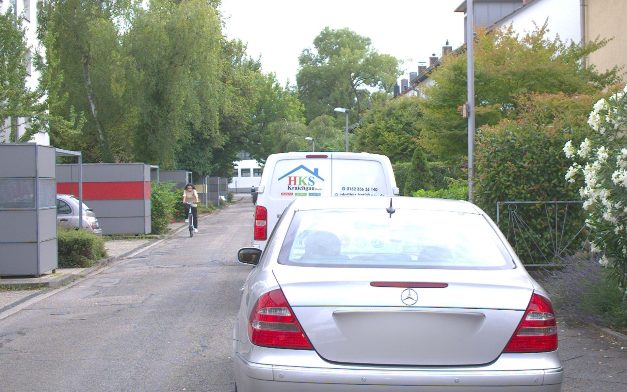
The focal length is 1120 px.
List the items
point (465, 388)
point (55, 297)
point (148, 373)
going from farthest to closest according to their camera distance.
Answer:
point (55, 297)
point (148, 373)
point (465, 388)

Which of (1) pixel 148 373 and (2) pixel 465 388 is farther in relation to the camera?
(1) pixel 148 373

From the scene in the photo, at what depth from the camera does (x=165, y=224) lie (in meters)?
38.3

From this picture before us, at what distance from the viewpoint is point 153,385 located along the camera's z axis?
8567 millimetres

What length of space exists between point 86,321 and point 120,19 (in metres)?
39.2

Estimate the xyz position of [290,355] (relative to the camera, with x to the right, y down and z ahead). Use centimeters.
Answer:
(-10, 79, 545)

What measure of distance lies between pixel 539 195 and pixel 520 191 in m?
0.48

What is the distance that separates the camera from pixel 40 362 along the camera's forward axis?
9876mm

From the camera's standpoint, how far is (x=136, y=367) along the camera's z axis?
9475 millimetres

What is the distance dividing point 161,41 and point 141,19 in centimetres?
135

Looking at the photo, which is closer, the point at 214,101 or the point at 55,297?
the point at 55,297

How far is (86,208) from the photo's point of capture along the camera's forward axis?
28457 millimetres

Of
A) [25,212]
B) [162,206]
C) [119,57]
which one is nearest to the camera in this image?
[25,212]

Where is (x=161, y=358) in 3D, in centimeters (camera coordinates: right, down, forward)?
(-133, 146, 993)

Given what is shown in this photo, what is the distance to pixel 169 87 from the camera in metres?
49.3

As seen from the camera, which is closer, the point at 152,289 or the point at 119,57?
the point at 152,289

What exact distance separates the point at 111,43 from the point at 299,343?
43563 mm

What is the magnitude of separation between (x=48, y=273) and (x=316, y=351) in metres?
14.2

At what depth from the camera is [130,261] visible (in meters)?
24.2

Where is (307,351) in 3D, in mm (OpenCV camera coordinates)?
(-18, 775, 5461)

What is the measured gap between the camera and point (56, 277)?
19.0 m

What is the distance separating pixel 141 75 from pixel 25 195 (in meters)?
30.9

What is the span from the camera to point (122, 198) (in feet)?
115
